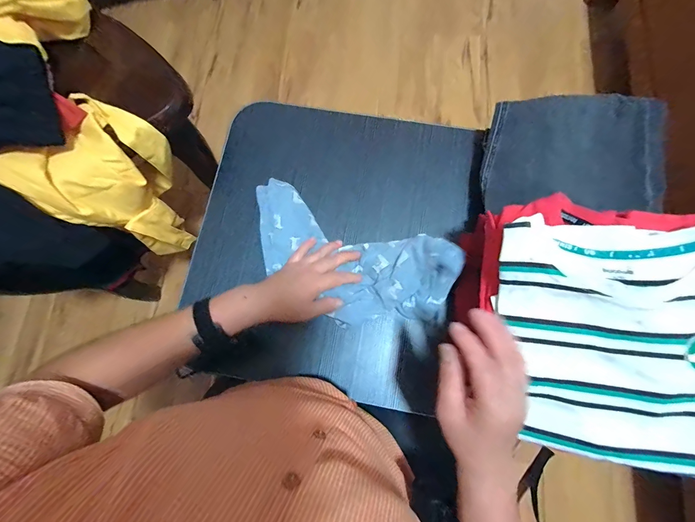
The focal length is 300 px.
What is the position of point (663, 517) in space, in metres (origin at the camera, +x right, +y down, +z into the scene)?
(0.700, 0.566, 0.670)

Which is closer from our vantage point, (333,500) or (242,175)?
(333,500)

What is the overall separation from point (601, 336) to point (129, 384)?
516 mm

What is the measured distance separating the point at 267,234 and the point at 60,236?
0.941 ft

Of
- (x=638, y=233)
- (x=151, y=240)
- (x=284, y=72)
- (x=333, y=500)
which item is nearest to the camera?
(x=333, y=500)

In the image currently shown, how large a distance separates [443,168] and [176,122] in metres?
0.437

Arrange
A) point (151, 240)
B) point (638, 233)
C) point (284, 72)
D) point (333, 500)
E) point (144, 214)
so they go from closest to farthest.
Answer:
point (333, 500) < point (638, 233) < point (144, 214) < point (151, 240) < point (284, 72)

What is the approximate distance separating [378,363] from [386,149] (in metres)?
0.361

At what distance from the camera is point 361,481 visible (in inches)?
10.46

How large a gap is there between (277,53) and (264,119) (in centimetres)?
57.5

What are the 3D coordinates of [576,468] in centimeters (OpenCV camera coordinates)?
(53.1, 48.0, 70.3)

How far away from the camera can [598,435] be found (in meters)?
0.408

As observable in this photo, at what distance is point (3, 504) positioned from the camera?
0.174 meters

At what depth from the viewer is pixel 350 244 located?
496 millimetres

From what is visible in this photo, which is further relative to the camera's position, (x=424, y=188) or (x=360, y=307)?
(x=424, y=188)

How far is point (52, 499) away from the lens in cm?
18.4

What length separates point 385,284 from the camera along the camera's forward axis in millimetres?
460

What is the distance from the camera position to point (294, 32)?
0.981 meters

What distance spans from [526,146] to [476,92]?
21.92 inches

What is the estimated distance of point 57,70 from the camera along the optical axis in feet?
1.519

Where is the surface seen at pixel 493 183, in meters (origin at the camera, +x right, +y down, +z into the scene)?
(0.221, -0.117, 0.461)

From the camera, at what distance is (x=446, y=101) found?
89.9 cm

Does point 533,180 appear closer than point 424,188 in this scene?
Yes
